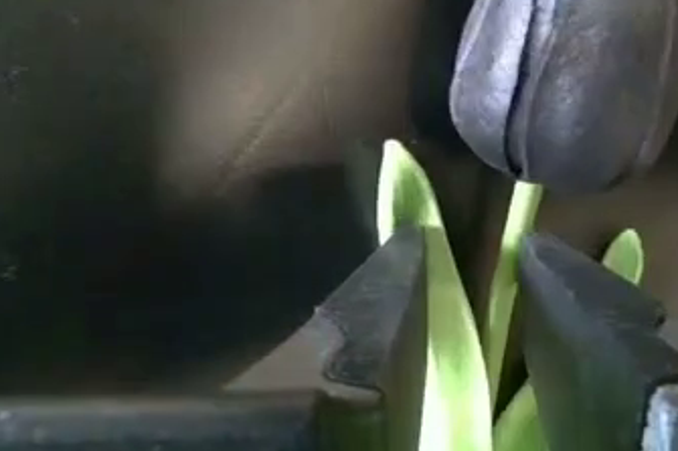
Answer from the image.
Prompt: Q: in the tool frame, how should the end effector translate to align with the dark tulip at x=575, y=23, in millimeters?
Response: Right: 10 mm, up: 40 mm

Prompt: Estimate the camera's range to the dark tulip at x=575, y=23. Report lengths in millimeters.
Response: Roughly 88 mm

